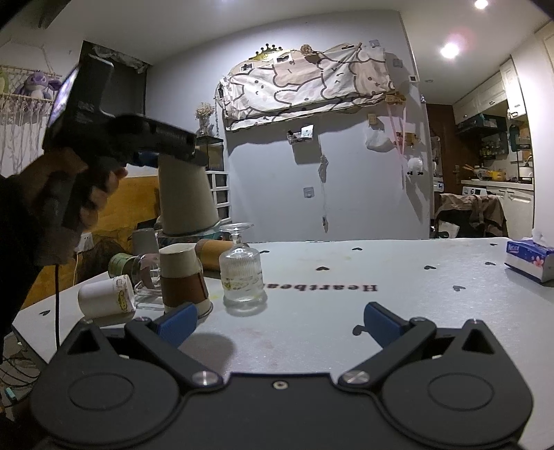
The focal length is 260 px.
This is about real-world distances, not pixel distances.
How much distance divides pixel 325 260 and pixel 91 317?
20.02 inches

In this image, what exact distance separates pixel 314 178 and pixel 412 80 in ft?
2.58

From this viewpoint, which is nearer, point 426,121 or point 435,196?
point 426,121

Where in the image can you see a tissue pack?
(530, 260)

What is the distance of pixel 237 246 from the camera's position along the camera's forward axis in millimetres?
429

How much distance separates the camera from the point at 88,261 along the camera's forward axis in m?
0.95

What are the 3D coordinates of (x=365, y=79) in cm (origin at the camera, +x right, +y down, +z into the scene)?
(42.6, -82.5, 108.8)

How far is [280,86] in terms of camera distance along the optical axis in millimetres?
1227

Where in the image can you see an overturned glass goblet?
[239, 267]

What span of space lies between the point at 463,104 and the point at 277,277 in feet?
10.83

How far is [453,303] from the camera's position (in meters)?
0.32

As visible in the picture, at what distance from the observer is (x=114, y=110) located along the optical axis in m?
1.24

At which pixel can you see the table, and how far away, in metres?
(346,312), 0.347 metres

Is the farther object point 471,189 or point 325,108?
point 471,189

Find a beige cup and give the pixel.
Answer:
(187,197)

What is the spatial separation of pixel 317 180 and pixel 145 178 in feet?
3.61

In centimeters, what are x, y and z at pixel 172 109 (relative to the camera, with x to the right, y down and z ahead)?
(-74.2, -88.2, 146.3)

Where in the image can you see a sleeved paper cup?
[184, 280]

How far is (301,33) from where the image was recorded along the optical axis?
1.13 metres

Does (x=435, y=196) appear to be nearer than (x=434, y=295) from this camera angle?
No

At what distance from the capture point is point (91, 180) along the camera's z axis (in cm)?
16.1

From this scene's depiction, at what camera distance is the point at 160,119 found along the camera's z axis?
4.928 feet
